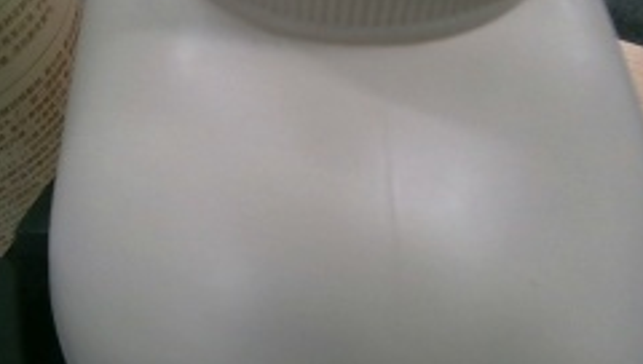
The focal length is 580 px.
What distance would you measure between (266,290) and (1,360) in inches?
1.25

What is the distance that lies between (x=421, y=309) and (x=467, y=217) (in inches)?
0.41

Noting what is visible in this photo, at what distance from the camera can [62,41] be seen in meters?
0.109

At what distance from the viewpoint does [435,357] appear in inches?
2.36

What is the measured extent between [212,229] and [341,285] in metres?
0.014

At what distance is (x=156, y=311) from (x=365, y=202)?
2.4 centimetres

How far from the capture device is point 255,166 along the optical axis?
62 millimetres

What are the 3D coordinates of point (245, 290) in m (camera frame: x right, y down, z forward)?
(-0.008, 0.011, 0.059)

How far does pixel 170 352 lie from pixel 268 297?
1.2cm

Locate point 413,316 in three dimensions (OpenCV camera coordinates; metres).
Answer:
(0.009, 0.013, 0.060)

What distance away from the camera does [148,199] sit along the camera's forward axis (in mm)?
63

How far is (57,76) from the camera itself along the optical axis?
0.111 meters

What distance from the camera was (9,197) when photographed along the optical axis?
0.118 meters

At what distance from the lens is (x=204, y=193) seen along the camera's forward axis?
0.061m

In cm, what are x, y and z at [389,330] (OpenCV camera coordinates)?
(0.6, 1.4, 5.9)

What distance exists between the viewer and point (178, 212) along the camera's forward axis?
61 millimetres

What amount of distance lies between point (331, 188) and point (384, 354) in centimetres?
1.7

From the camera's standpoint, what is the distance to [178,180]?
6.2 centimetres
